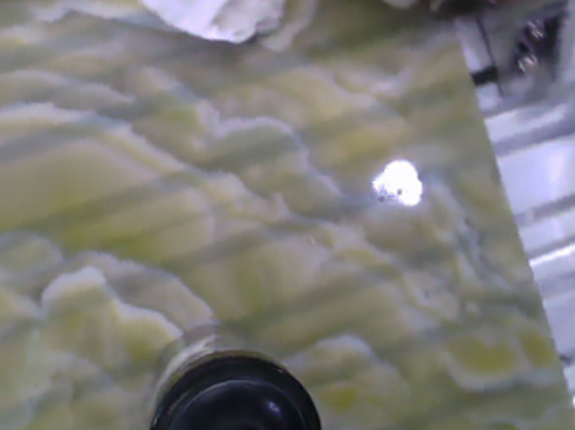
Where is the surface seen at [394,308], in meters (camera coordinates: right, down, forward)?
(0.055, 0.049, 0.418)

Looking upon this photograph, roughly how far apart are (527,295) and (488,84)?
11.4 cm

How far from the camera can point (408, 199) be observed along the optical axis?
41.9cm

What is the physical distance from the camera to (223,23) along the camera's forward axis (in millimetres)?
384

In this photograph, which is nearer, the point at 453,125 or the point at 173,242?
the point at 173,242

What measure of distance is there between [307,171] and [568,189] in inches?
5.63

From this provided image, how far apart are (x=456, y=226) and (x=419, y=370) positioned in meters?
0.078

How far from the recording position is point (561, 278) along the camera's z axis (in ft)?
1.430

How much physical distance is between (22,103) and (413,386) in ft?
0.797

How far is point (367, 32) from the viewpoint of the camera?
16.32 inches

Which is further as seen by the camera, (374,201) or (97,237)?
(374,201)

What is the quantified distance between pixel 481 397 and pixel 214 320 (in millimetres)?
148

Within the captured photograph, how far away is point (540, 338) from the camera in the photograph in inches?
17.04

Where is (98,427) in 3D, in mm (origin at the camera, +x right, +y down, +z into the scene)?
(-93, 105, 390)

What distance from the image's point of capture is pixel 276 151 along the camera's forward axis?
1.334ft

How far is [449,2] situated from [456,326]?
0.168 metres

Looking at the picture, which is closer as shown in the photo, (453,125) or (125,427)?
(125,427)

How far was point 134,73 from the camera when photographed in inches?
15.50

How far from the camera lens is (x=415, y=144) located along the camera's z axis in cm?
42.0

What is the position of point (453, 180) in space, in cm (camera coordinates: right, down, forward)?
(8.6, -1.8, 42.4)

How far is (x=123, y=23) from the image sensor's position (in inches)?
15.46
